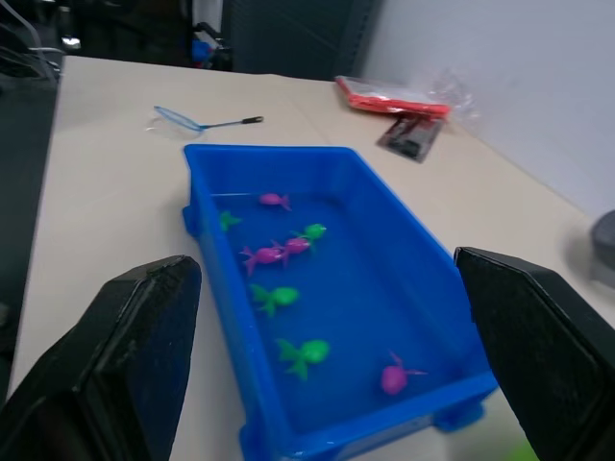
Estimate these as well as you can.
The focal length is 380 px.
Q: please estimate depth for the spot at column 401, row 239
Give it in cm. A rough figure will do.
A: 36 centimetres
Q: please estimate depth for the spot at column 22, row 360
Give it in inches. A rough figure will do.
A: 10 inches
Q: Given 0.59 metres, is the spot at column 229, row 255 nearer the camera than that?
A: yes
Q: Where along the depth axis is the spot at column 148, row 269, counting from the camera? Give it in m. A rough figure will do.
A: 0.08 metres
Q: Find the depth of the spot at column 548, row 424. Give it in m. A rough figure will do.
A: 0.06 metres
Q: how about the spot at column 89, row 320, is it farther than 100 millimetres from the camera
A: no
